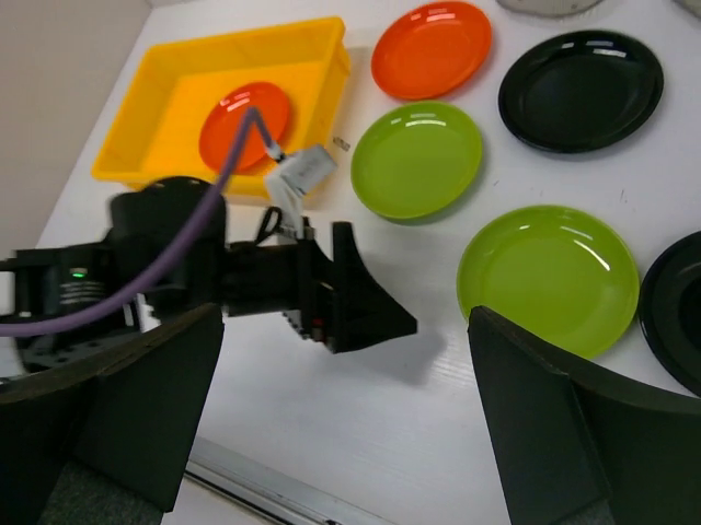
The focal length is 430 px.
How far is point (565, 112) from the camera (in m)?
0.440
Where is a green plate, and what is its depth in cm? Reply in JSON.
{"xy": [549, 267], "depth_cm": 39.7}
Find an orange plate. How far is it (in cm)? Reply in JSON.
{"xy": [434, 48], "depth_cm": 53.7}
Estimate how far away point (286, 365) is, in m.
0.470
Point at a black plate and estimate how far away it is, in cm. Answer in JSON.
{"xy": [585, 88], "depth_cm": 44.1}
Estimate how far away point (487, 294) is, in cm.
41.0
